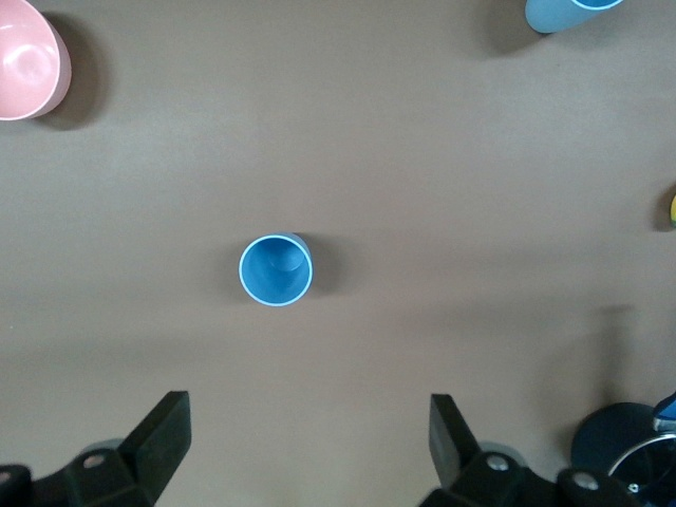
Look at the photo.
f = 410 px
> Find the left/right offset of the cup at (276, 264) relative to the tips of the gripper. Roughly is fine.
7 cm to the left, approximately.
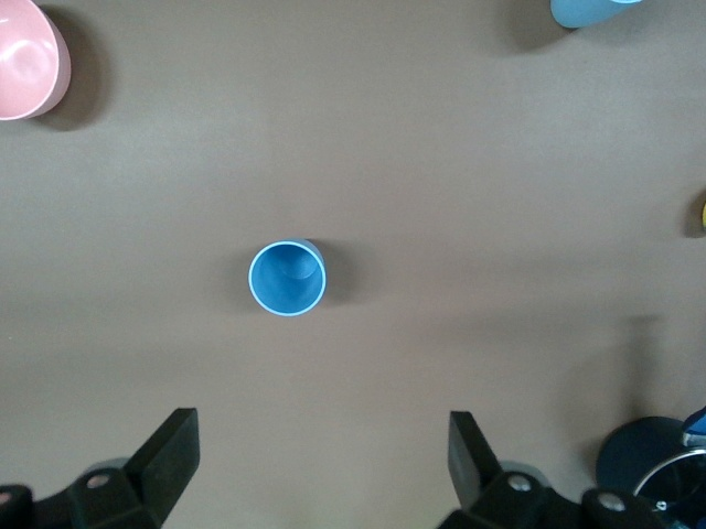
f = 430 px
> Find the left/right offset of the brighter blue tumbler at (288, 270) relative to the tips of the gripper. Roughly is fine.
7 cm to the left, approximately.
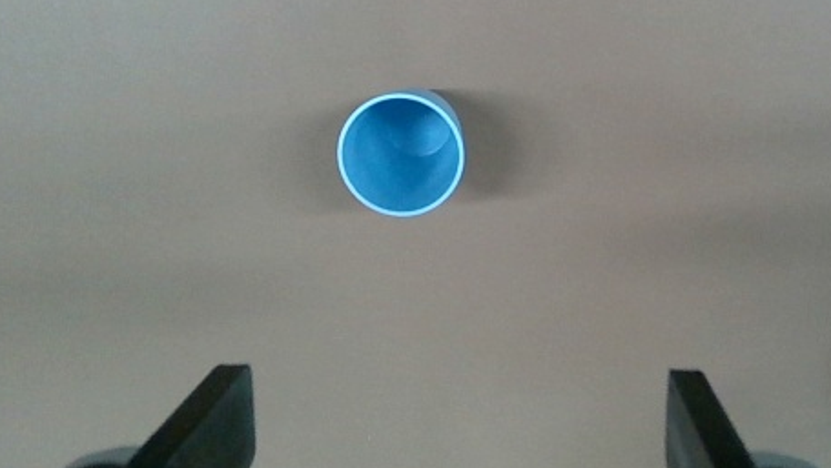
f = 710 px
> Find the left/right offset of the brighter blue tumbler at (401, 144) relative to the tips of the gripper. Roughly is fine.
7 cm to the left, approximately.
